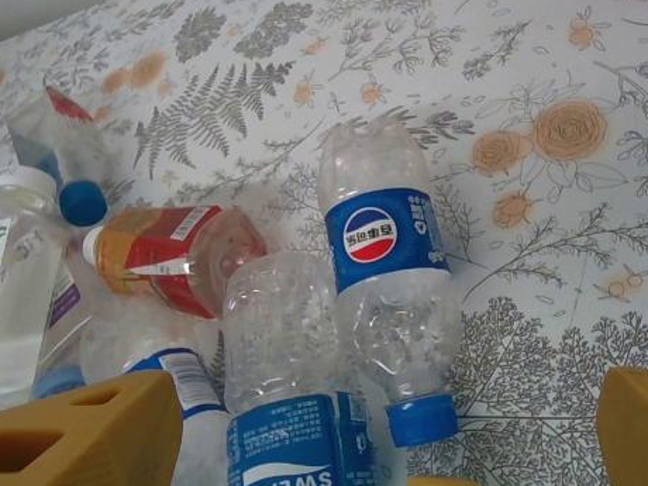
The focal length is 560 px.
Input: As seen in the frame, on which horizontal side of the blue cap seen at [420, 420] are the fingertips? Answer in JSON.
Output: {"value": "left"}
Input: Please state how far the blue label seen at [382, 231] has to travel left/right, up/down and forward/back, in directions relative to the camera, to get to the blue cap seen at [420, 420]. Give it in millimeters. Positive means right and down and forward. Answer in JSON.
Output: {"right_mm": 16, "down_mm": 80, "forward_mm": -19}
